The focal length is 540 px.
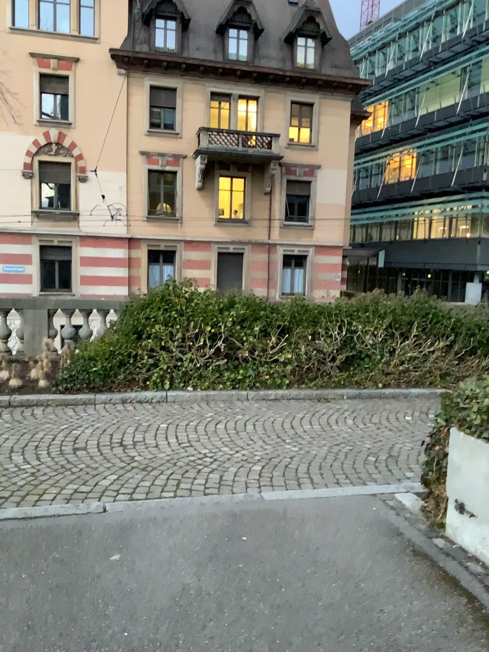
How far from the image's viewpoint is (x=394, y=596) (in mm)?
2656

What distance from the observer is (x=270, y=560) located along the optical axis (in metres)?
2.93

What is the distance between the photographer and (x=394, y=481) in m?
4.40

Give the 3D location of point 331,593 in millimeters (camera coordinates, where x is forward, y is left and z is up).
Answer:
(2621, -426, -1336)

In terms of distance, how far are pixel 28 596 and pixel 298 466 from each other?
2.54 meters

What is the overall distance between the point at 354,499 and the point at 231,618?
5.31ft

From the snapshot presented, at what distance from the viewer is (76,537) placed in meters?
3.09

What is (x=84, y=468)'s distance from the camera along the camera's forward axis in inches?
170

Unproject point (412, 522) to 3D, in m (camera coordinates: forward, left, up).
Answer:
(3.37, -1.06, -1.27)

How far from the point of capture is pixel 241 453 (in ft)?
15.4

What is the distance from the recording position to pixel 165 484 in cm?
408

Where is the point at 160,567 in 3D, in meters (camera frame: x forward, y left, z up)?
(2.80, 0.43, -1.30)

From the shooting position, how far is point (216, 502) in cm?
365

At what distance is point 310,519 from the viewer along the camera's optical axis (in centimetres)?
339
